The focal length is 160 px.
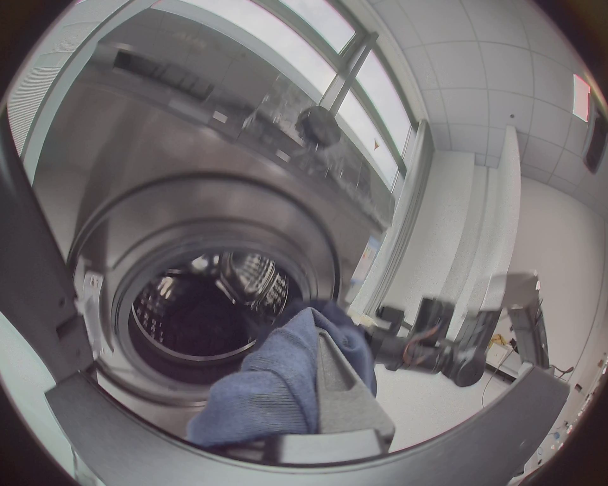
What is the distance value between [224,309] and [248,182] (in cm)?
38.8

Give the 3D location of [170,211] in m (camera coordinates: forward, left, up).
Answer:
(0.132, 0.130, 0.030)

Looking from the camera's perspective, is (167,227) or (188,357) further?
(188,357)

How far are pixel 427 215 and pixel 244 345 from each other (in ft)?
8.751

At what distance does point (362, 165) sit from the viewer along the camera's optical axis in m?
0.260

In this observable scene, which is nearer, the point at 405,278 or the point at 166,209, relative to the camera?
the point at 166,209

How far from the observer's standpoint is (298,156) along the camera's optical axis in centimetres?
18.2

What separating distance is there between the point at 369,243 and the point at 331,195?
17.1cm

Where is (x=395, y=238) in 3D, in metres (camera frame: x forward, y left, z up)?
(1.753, -1.072, 0.044)

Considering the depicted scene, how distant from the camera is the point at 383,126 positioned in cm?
138.7

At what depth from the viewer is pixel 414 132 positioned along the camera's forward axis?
5.800ft

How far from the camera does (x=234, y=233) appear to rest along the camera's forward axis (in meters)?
0.178

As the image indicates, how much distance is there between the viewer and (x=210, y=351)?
30.2cm

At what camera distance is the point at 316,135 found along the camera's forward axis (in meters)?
0.183

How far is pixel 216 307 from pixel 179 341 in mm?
135

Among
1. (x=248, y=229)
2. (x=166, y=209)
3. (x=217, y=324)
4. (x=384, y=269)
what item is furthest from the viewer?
(x=384, y=269)

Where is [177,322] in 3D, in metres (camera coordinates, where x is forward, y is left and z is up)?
(0.300, 0.293, -0.188)

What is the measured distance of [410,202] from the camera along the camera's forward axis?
178.4cm

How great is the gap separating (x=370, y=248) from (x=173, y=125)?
391 mm

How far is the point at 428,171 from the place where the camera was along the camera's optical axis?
2034 mm

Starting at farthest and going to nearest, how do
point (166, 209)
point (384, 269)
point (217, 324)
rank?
point (384, 269)
point (217, 324)
point (166, 209)

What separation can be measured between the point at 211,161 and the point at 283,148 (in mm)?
79

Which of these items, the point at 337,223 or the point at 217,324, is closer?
the point at 337,223
